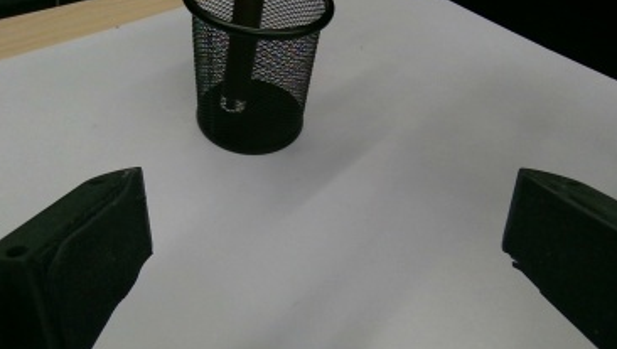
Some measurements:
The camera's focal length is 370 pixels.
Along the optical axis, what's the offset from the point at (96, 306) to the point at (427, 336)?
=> 0.137 m
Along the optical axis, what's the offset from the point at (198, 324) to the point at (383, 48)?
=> 0.213 m
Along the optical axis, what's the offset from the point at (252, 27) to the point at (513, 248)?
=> -0.107 m
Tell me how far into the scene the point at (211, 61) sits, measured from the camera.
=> 0.216 m
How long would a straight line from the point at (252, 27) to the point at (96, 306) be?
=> 0.165 m
